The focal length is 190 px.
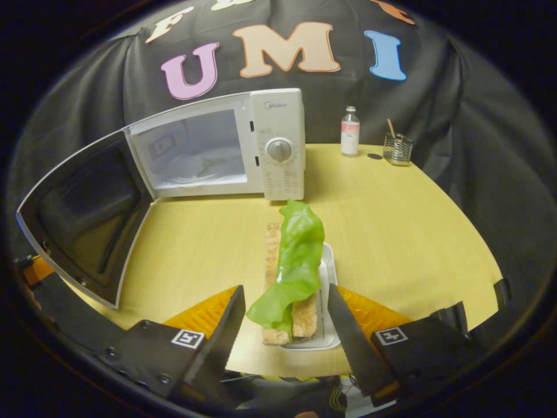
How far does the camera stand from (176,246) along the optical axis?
316 millimetres

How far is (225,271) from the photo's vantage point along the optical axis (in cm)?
26.5

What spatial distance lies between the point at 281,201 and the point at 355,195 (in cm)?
16.7

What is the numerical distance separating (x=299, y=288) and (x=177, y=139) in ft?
1.282

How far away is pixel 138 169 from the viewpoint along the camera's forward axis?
35.1cm

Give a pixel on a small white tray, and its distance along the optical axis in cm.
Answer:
(325, 326), 17.3 cm

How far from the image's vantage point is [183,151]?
354 mm

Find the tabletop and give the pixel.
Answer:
(406, 232)

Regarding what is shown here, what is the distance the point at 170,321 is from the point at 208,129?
14.19 inches

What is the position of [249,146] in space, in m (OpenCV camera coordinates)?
(-0.056, -0.136, 0.336)

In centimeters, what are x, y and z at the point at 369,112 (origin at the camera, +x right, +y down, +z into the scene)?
(34.0, -41.9, 54.9)

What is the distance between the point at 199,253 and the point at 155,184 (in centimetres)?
26.3

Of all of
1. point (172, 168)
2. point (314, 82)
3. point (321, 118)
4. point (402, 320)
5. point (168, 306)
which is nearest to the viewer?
point (402, 320)

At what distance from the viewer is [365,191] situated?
39.8 centimetres

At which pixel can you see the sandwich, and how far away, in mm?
(290, 273), 127 mm

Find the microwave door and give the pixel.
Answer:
[78,224]

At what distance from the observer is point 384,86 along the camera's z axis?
457mm

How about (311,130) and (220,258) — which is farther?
(311,130)

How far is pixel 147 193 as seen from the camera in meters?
0.400

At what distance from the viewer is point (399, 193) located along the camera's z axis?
379 millimetres

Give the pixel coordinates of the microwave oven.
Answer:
(238, 145)
